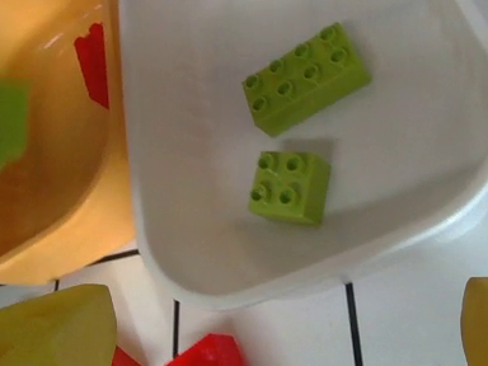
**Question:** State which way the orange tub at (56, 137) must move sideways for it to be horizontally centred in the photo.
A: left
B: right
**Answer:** B

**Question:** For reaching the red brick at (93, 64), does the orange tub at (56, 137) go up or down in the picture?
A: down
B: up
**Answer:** B

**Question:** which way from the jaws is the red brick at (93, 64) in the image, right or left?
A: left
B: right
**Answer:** A

